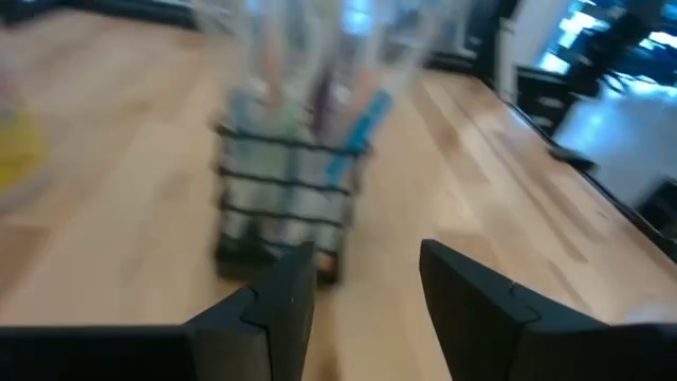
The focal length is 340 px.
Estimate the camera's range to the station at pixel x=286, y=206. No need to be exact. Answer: approximately 0.18 metres
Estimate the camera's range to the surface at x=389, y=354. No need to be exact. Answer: approximately 0.19 metres
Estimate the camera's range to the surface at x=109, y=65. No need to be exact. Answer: approximately 0.41 metres
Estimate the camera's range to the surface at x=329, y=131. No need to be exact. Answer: approximately 0.16 metres
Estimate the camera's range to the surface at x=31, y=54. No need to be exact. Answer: approximately 0.40 metres
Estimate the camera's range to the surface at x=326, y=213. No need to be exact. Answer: approximately 0.18 metres
